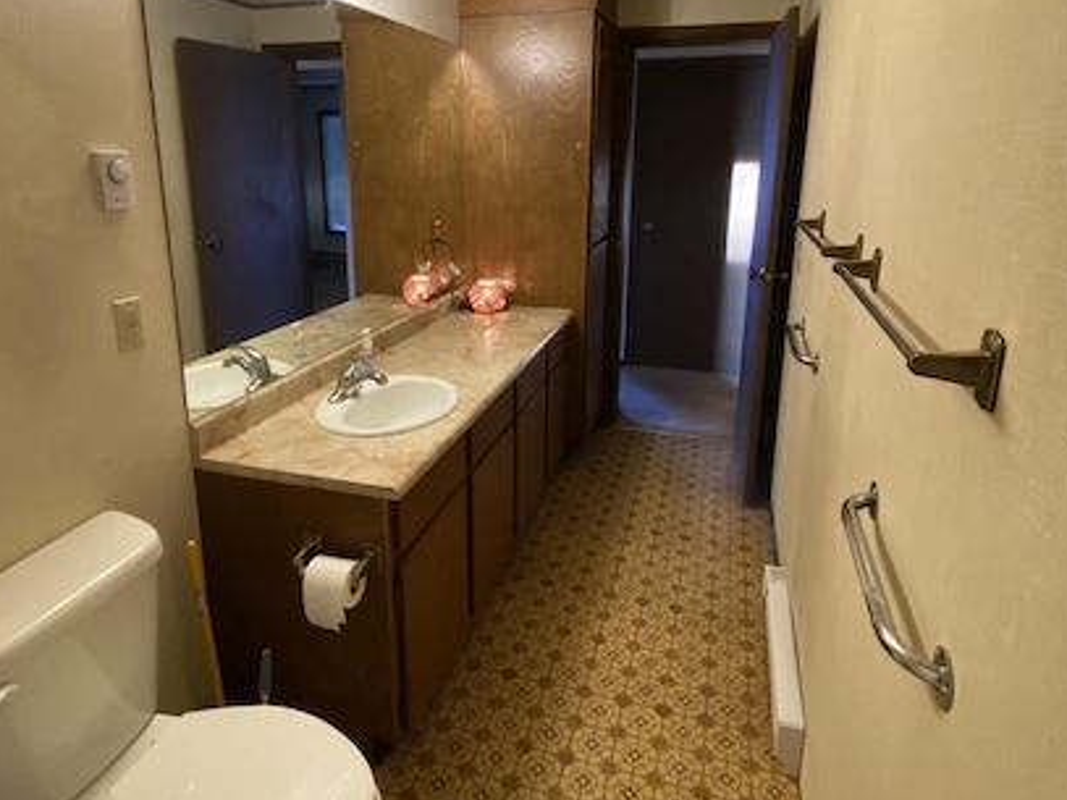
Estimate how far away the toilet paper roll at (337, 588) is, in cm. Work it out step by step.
Opposite edges: (334, 556), (335, 632)
True size ≈ 16.3 cm
Size in the image = √((335 - 334)² + (632 - 556)²) = 76 px
Focal length ≈ 660 px
Depth = focal length × true size / size in the image = 660 × 16.3 / 76 = 141.6 cm
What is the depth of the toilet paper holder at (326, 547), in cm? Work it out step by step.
Opposite edges: (295, 551), (380, 563)
True size ≈ 19.4 cm
Size in the image = √((380 - 295)² + (563 - 551)²) = 86 px
Depth = focal length × true size / size in the image = 660 × 19.4 / 86 = 148.9 cm
